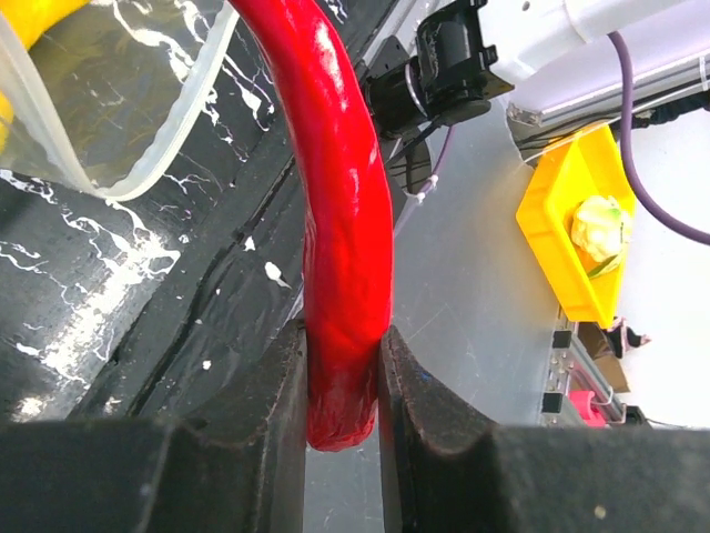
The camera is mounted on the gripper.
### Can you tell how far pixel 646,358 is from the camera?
Approx. 220.6cm

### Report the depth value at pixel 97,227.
Approx. 29.1cm

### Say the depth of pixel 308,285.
Approx. 12.3cm

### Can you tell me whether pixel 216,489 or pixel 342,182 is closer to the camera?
Pixel 216,489

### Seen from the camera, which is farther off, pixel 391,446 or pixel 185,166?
Pixel 185,166

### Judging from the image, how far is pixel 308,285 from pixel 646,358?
Approx. 252.2cm

